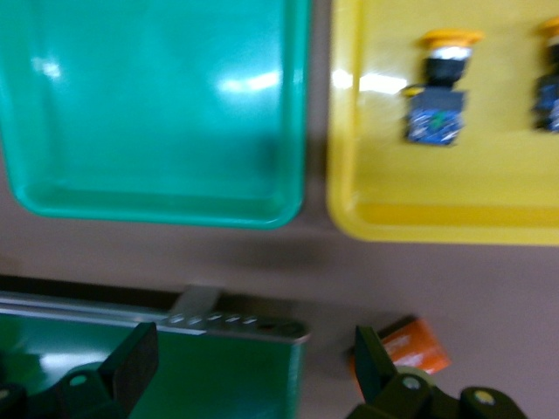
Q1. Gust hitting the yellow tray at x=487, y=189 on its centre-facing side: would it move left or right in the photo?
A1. Right.

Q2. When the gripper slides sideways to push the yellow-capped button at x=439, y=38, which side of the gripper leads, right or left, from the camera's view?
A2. Right.

